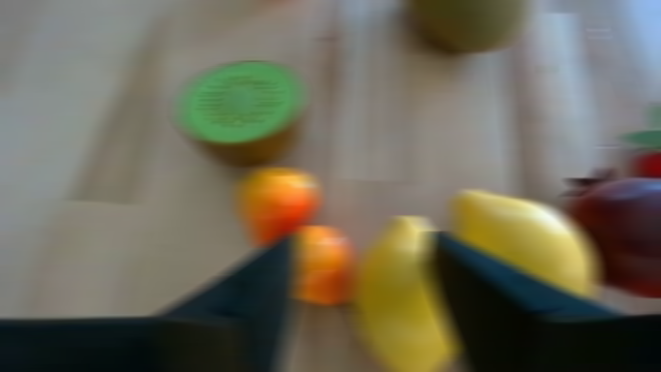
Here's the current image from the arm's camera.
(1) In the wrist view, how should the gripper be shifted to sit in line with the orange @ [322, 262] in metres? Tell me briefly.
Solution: Needs 0.016 m left and 0.017 m down to point at the orange @ [322, 262].
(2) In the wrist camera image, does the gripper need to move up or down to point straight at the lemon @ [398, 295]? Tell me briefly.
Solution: Shift down, then it points at the lemon @ [398, 295].
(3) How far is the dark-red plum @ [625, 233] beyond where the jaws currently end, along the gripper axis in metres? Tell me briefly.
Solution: Something like 0.013 m.
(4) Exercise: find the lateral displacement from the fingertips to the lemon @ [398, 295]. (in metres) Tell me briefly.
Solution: Probably 0.011 m right.
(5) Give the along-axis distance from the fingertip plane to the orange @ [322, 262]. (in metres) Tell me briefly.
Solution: 0.014 m in the pointing direction.
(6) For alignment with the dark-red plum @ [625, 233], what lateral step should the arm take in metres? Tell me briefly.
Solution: Probably 0.096 m right.
